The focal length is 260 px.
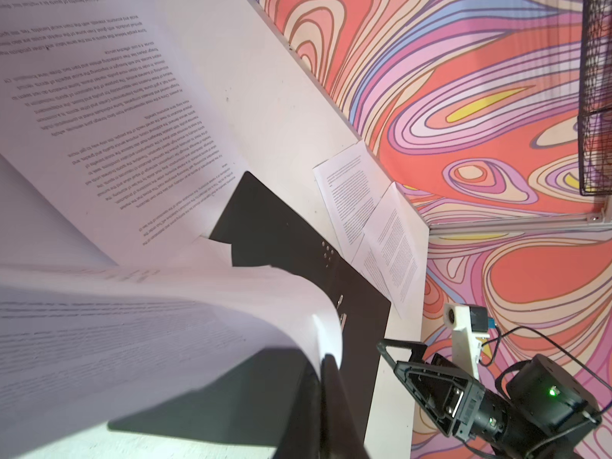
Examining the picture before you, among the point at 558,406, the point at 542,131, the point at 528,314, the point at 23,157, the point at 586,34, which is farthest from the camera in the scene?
the point at 528,314

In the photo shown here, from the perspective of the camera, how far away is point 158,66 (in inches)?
12.07

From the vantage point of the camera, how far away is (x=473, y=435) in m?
0.31

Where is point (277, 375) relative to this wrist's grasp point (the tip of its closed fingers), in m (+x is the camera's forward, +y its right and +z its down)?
(0.303, -0.045, 0.159)

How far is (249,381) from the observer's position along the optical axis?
36.5 cm

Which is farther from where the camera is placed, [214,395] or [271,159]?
[271,159]

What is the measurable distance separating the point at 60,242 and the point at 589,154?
88.6cm

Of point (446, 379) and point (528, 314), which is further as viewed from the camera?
point (528, 314)

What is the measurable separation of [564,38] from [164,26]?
1.874ft

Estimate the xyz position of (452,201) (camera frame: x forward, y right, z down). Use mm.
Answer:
(784, 459, -83)

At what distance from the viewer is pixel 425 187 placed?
2.500ft

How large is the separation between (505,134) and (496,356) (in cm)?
54.8

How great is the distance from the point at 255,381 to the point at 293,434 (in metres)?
0.35

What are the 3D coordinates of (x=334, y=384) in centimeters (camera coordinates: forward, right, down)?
(7.8, 0.9, 4.4)

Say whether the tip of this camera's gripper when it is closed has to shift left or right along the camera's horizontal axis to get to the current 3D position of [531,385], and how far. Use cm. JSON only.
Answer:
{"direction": "right", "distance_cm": 27.2}

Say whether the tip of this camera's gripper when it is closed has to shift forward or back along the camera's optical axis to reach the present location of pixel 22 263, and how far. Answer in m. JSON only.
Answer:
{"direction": "forward", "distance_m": 0.129}

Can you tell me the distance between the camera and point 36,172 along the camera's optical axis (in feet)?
0.76

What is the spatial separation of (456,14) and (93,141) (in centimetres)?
51.4

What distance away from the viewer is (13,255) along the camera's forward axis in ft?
0.72

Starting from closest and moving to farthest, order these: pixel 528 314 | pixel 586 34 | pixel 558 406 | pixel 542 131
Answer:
pixel 558 406, pixel 586 34, pixel 542 131, pixel 528 314

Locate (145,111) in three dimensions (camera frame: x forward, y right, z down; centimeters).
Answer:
(29.4, -17.9, -12.4)

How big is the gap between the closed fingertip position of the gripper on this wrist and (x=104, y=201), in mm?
275

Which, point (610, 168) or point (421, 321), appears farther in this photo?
point (421, 321)

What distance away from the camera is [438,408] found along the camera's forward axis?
295 mm

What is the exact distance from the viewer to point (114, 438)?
0.26 m

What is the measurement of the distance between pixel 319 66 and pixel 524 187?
0.61 m

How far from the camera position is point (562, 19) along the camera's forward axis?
13.98 inches
